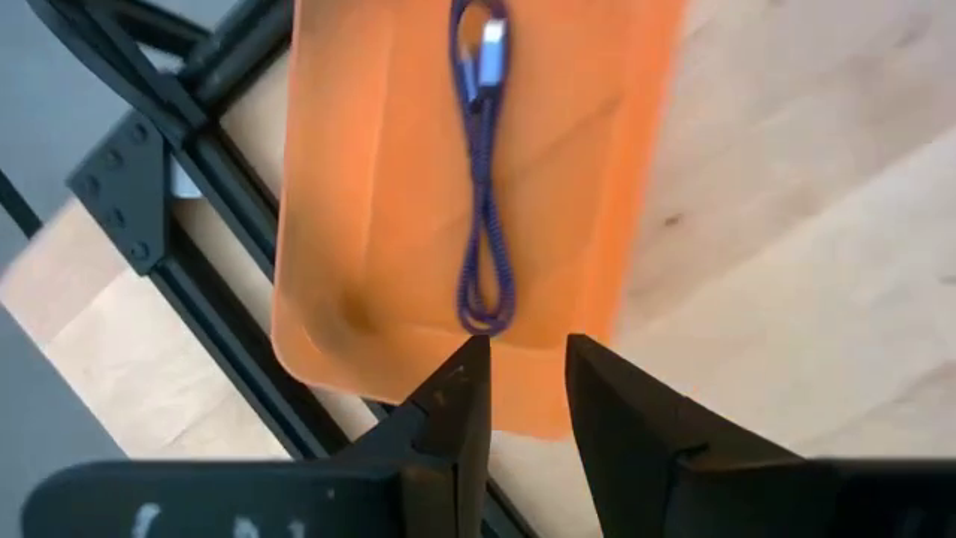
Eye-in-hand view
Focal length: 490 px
Calculate the tool-frame translation, excluding approach, that aligns the gripper with the orange bin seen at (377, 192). I need it in m. Use signs: + is left and down.
[+0.063, -0.011]

What forward advance puts the fingertips level with the orange bin, in m?
0.143

